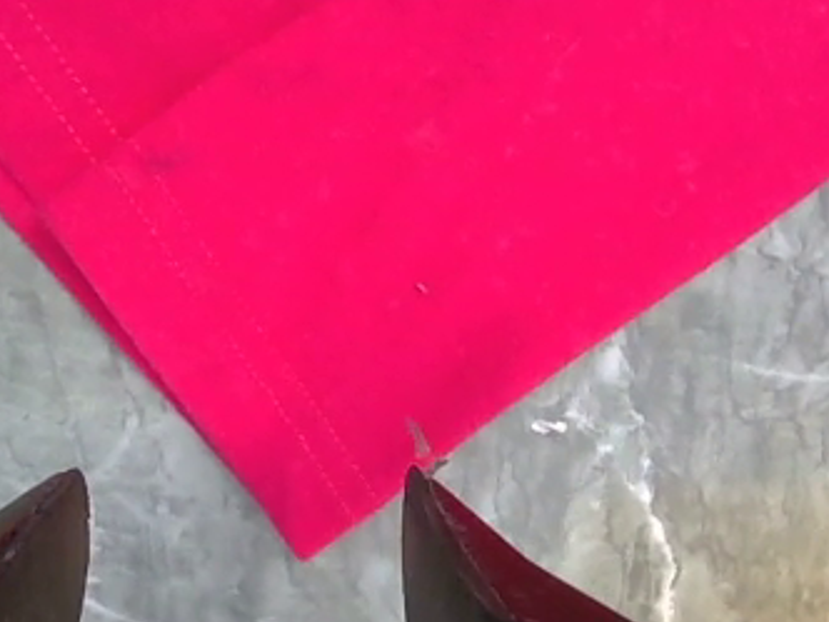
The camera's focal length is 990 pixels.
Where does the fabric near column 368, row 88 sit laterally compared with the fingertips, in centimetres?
Roughly 2.3 cm right.
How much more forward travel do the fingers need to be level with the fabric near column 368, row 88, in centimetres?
The fabric near column 368, row 88 is 8.4 cm ahead.
